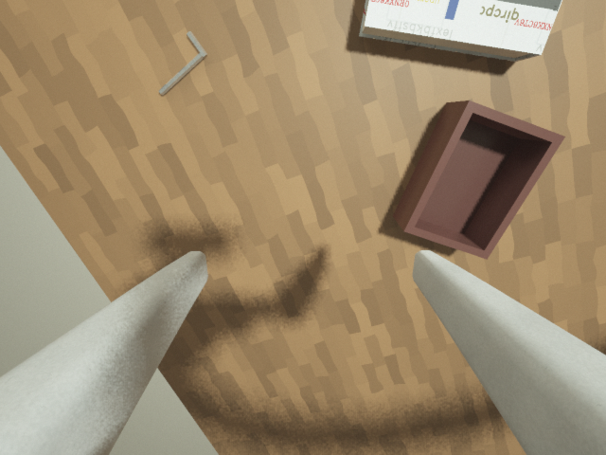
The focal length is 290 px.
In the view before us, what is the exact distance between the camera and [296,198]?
26.5 centimetres

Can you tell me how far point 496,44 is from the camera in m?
0.19

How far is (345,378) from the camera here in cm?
33.9

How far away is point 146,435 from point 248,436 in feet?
5.68

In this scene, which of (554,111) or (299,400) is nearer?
(554,111)

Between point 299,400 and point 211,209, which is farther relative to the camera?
point 299,400

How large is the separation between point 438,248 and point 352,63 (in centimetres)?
17.9

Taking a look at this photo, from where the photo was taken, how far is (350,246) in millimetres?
280

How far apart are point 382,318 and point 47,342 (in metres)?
1.79

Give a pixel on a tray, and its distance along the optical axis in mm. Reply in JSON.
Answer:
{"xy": [473, 177], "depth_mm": 248}

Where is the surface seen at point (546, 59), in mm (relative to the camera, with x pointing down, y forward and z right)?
(-125, 217, 181)

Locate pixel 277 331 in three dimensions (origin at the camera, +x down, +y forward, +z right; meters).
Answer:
(0.113, 0.320, -0.027)

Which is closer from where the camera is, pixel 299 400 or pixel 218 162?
pixel 218 162

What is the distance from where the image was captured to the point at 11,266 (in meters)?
1.28

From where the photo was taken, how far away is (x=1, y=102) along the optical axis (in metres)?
0.25

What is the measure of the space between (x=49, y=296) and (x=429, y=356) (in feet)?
5.37

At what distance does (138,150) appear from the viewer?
0.26 meters

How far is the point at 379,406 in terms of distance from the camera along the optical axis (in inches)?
13.87

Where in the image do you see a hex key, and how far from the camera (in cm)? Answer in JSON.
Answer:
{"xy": [187, 66], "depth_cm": 22.7}
